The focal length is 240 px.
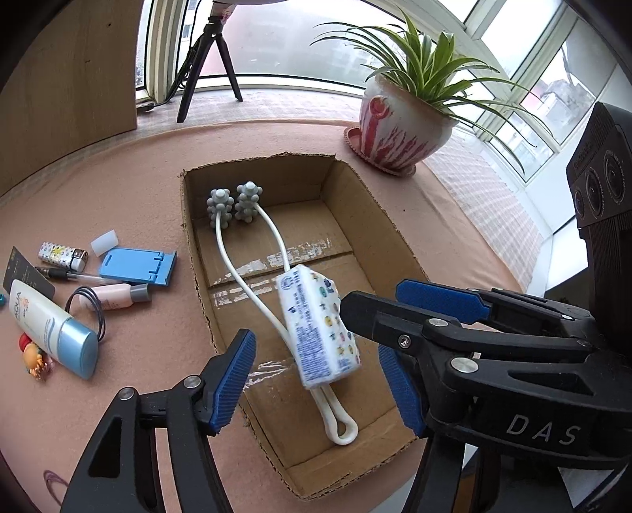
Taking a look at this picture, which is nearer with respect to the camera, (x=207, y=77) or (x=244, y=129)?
(x=244, y=129)

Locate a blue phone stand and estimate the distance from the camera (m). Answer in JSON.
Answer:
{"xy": [136, 268], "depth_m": 0.172}

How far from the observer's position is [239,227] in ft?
0.760

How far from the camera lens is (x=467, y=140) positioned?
87.3cm

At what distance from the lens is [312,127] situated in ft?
1.275

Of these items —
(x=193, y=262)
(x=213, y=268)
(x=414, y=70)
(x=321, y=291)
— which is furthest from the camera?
(x=414, y=70)

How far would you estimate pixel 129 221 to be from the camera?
0.198m

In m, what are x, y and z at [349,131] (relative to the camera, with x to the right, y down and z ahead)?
(0.061, -0.261, 0.403)

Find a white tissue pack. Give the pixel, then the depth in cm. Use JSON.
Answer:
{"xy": [316, 328], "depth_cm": 15.3}

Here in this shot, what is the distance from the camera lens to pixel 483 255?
372 millimetres

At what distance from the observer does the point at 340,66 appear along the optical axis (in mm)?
500

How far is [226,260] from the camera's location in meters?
0.180

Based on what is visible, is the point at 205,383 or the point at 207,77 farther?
the point at 207,77

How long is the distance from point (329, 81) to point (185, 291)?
0.663 meters

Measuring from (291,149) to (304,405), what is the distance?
13.09 inches

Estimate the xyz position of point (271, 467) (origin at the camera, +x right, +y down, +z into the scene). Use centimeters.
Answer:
(-3.5, 15.4, 14.0)

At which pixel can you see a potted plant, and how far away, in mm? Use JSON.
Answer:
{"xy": [399, 126], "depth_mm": 291}

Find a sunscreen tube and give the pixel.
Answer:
(51, 332)

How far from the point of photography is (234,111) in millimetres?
359

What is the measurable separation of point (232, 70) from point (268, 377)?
0.481 m

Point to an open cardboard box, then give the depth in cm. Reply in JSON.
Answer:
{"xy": [277, 186], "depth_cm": 24.1}

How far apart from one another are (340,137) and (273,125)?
0.411ft

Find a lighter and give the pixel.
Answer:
[63, 257]
